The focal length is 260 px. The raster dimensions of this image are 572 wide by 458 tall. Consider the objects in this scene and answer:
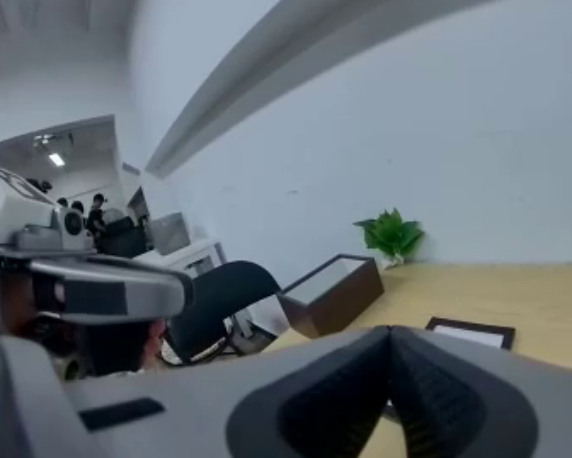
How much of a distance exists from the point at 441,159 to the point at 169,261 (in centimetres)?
180.1

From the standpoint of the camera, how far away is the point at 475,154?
1.403 ft

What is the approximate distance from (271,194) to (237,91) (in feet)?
1.643

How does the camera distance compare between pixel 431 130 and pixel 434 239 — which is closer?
pixel 431 130

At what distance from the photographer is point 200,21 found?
92.0 centimetres

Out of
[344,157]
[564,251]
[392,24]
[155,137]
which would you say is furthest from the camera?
[155,137]

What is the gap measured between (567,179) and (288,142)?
2.861 feet

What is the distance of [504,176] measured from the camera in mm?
390

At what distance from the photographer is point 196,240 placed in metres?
2.117

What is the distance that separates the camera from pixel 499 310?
0.346 meters

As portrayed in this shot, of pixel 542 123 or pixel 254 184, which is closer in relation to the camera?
pixel 542 123

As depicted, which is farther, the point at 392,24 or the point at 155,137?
the point at 155,137

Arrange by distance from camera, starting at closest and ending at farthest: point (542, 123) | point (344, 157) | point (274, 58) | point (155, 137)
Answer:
point (542, 123) → point (344, 157) → point (274, 58) → point (155, 137)

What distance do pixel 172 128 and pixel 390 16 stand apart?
1.458 metres

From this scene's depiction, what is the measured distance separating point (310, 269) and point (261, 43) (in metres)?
0.880

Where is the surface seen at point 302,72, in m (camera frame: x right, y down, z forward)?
(0.022, -0.506, 0.769)

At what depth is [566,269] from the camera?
314mm

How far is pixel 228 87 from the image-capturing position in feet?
3.694

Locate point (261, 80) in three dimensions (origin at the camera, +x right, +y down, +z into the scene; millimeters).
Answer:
(-129, -573, 964)

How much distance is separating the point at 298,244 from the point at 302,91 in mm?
612

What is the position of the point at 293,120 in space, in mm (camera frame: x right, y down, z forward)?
(11, -379, 879)

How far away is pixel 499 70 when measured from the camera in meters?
0.322

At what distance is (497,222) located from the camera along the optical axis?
0.435m
